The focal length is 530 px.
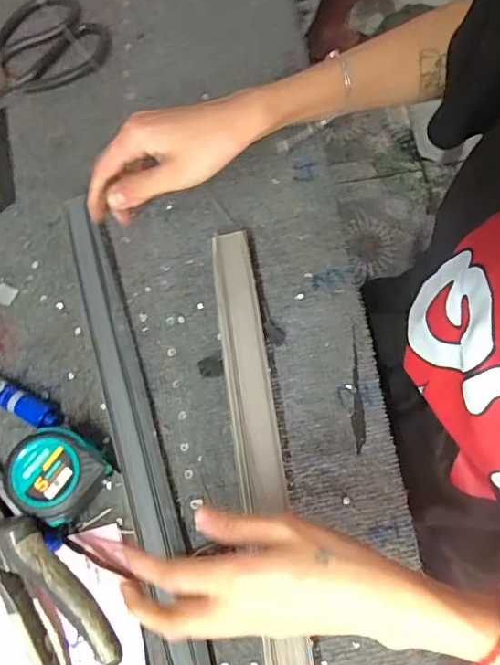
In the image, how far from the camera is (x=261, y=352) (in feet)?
1.408

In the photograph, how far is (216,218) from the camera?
0.459 m

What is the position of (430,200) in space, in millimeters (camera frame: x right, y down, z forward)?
(489, -356, 1435)

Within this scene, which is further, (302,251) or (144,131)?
(302,251)

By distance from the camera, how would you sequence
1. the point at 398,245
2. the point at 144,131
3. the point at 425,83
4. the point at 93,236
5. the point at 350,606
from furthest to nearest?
the point at 398,245 → the point at 93,236 → the point at 425,83 → the point at 144,131 → the point at 350,606

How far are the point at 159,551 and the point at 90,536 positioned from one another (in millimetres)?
55

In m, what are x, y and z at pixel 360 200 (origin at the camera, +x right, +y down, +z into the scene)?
(0.307, -0.365, 1.475)

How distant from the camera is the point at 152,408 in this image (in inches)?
16.77

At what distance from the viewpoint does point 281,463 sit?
15.98 inches

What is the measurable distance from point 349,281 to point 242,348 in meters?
0.105

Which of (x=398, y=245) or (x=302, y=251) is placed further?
(x=398, y=245)

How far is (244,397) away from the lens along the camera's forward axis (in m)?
0.418

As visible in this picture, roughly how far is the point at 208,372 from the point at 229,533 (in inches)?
5.57

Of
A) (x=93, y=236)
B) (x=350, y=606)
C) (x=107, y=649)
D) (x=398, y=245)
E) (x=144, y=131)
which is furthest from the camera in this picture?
(x=398, y=245)

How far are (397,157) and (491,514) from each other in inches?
51.39

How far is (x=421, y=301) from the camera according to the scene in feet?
1.109

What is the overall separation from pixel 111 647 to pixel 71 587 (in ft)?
0.145

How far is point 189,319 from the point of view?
1.444ft

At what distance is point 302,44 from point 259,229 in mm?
193

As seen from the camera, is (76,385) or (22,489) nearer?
(22,489)

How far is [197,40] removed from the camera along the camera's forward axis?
0.497 meters

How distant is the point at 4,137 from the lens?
1.601 feet

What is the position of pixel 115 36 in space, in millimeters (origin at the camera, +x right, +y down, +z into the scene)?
(-126, -278, 507)
